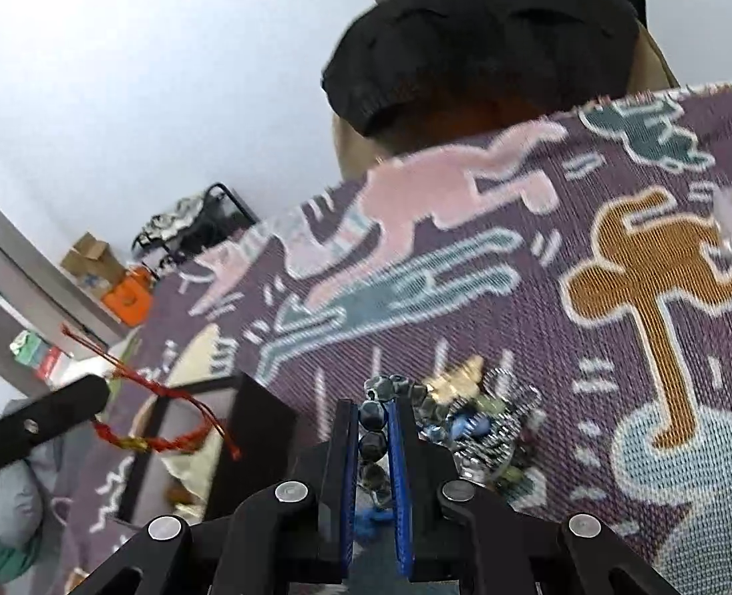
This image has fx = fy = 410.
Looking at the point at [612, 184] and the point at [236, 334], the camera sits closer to the point at [612, 184].
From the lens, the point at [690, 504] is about 12.5 centimeters away.
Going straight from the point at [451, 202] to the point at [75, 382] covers 32.1 centimeters.
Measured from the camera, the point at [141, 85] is 146.1 centimeters away.
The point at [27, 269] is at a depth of 207.7 centimeters.
